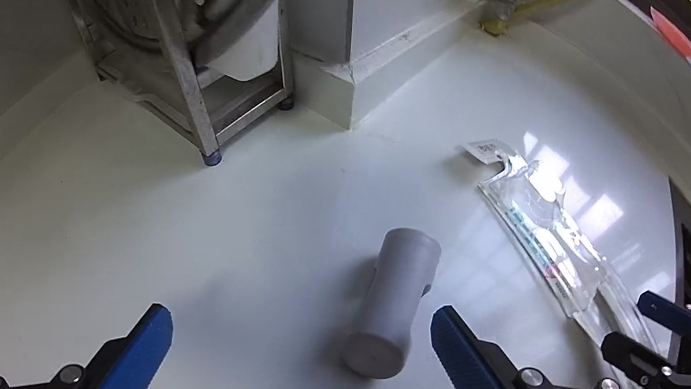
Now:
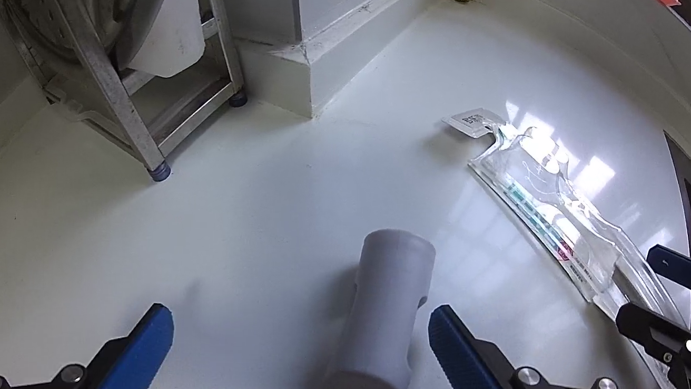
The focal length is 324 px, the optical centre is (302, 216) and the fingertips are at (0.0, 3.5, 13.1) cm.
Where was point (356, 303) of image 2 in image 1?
[374, 282]
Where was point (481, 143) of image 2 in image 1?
[492, 169]
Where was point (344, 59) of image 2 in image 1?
[383, 81]
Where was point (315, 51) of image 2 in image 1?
[360, 73]
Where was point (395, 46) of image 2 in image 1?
[429, 72]
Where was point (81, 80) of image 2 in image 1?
[142, 65]
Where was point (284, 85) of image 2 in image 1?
[329, 97]
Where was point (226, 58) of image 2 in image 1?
[282, 67]
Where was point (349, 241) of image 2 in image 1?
[369, 239]
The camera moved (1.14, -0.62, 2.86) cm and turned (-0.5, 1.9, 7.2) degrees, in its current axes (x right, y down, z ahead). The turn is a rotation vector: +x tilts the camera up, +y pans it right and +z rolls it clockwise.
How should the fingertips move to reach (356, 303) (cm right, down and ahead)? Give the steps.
In image 1: (374, 282)
Lens distortion: small
Without the rotation = (374, 282) rotated by (0.5, -1.9, -7.2) degrees = (370, 270)
Shift in y = 270 - 303 = -33 px
Pixels from centre = 270 - 216 = 54 px
Depth = (focal length * move down - pixels from centre * move ahead) / shift = (324 * (-0.62) - 54 * 2.86) / (-33) = (-200.88 - 154.44) / (-33) = -355.32 / (-33) = 10.8 cm
Right of the camera = (x - centre x) * depth / focal length = (356 - 302) * 10.8 / 324 = 1.8 cm
Down from the camera = (y - centre y) * depth / focal length = (303 - 216) * 10.8 / 324 = 2.9 cm
Offset = (right, down, depth) - fingertips = (1.8, 2.9, 10.8) - (0.0, 3.5, 13.1) = (1.8, -0.6, -2.3) cm
Would the fingertips close on that exact spot? maybe
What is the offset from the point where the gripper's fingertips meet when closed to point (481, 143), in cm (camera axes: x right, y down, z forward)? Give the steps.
In image 1: (492, 169)
Lens distortion: too large to triangulate
Depth ~ 17.1 cm
Right of the camera ~ 10.9 cm
Down from the camera ~ -4.4 cm
Offset = (right, down, depth) - fingertips = (10.9, -4.4, 17.1) - (0.0, 3.5, 13.1) = (10.9, -7.9, 4.0) cm
Would the fingertips close on that exact spot? no
